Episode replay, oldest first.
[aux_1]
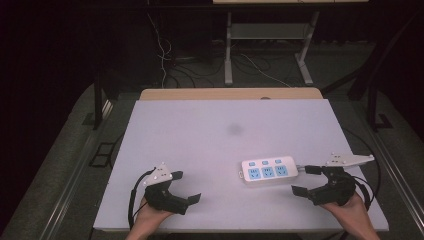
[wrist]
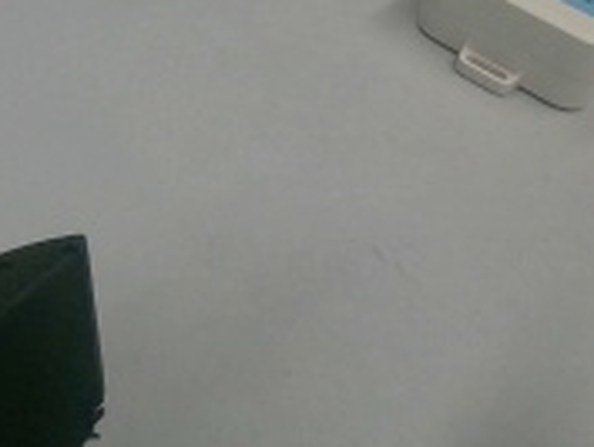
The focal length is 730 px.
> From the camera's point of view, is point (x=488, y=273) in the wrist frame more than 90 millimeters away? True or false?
True.
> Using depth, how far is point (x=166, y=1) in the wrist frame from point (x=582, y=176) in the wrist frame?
150 millimeters.
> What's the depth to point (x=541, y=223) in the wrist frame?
206 millimeters.
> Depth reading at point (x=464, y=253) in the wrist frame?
195 millimeters.
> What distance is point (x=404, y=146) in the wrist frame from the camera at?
220 millimeters.
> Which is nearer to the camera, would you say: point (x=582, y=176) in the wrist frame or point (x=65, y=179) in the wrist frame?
Point (x=65, y=179) in the wrist frame.
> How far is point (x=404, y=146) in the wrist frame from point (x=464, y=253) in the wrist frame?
43 millimeters.
